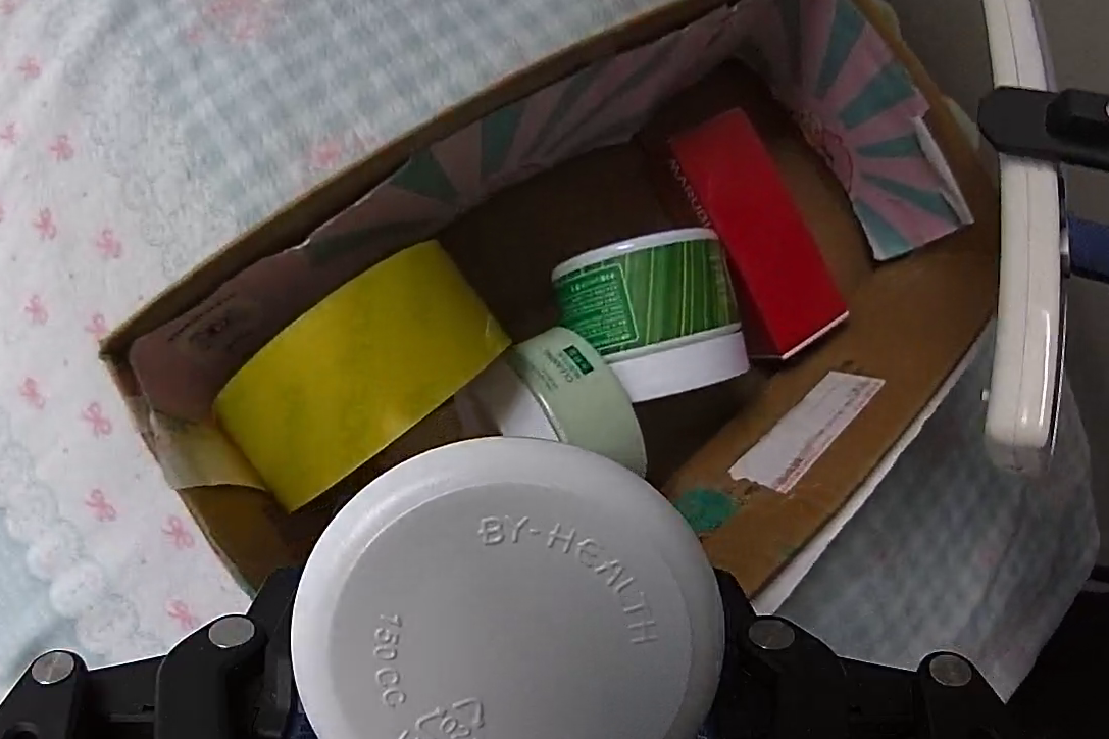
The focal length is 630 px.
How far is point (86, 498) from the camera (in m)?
0.230
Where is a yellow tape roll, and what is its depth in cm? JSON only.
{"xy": [403, 336], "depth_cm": 17.1}
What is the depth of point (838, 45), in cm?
23.4
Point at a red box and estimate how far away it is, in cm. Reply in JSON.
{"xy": [789, 294], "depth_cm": 24.8}
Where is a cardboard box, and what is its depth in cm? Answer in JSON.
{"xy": [607, 198], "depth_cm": 27.7}
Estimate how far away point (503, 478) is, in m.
0.074
